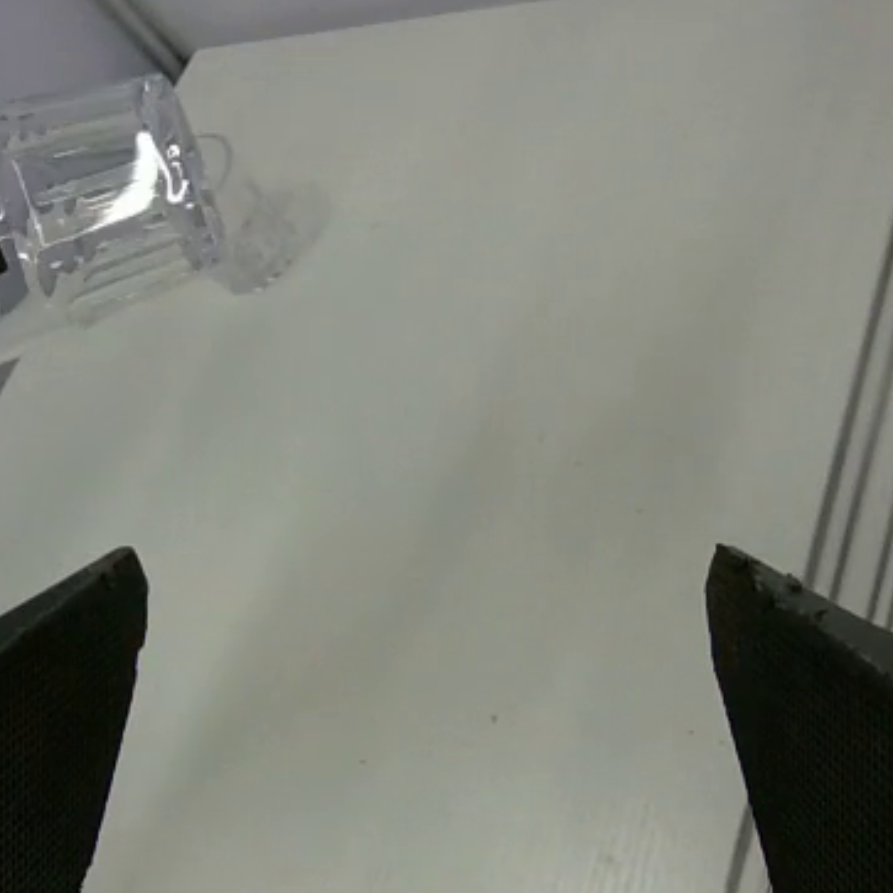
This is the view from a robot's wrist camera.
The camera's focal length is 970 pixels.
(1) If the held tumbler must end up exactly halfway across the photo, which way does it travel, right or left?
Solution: right
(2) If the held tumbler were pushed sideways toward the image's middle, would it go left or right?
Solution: right
